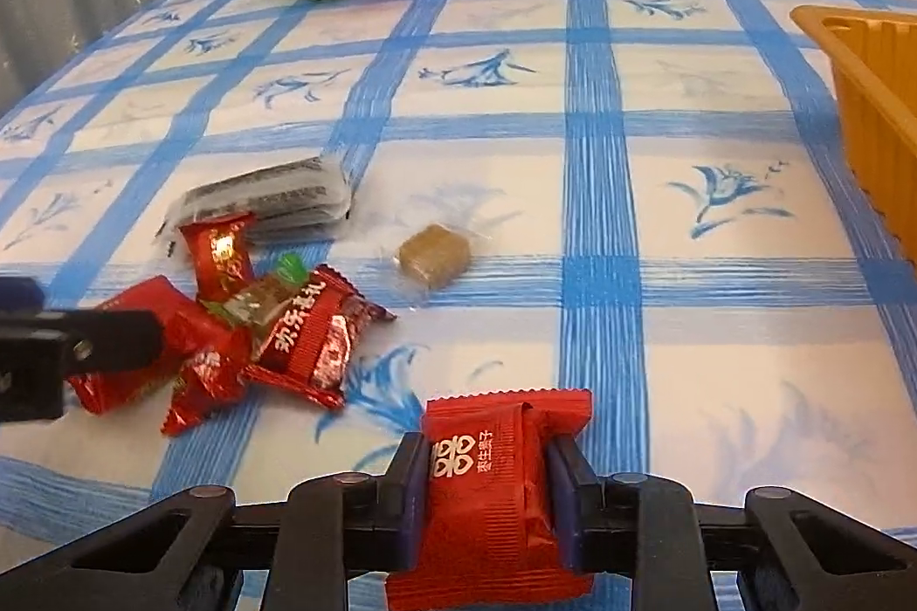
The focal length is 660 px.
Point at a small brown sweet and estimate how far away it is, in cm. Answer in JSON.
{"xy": [433, 255], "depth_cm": 22.9}
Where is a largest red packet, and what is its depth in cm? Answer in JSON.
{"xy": [486, 538], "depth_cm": 11.7}
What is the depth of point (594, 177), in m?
0.270
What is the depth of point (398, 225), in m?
0.260
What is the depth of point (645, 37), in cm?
36.8
